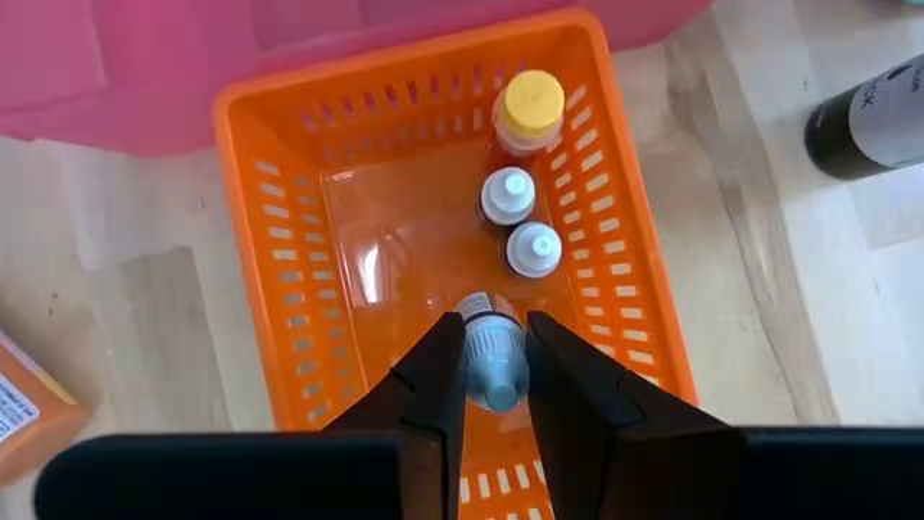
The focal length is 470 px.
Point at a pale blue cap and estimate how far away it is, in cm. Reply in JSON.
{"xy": [494, 363], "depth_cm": 9.3}
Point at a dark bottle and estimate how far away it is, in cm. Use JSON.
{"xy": [877, 122], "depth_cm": 15.9}
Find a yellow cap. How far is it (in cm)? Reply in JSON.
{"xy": [530, 104], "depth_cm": 12.2}
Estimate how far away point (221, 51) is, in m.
0.19
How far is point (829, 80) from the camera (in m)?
0.19
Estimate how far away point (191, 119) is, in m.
0.15
